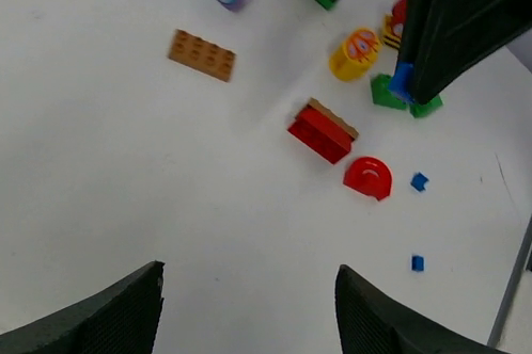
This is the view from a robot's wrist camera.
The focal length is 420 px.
Which image direction, left or right, takes a centred tool away from the tiny blue lego at (418, 261)?
Left
Suppose you tipped the photo onto its side so its top edge faced right. Which of the tiny blue lego at (418, 261) or the red lego at (313, 128) would sit nearer the left edge?
The tiny blue lego
Seen from the camera, does reaching the tiny blue lego at (418, 261) from its left put the hand between the red lego at (313, 128) and the tiny blue lego at (418, 261)?
Yes
Want the small blue lego at (420, 179) farther from the image centre? Push it from which side, right or left?
Left
If a tracker's offset is estimated x minus true x (rightward positive), and it put the estimate on the red lego at (313, 128) when the truth was the small blue lego at (420, 179), is the offset negative or positive?
Negative
